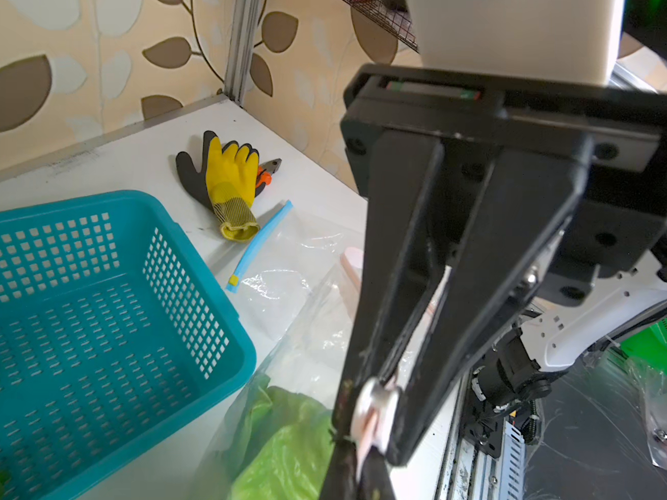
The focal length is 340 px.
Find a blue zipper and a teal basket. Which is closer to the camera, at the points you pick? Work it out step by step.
Blue zipper: pixel (259, 245), depth: about 54.1 cm
Teal basket: pixel (55, 303), depth: about 39.9 cm
Comparison: 39.9 < 54.1
Closer to the camera: teal basket
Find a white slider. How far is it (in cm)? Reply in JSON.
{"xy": [376, 414], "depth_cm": 9.4}
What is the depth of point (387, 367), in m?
0.104
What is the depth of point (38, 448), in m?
0.321
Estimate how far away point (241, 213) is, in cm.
54.4
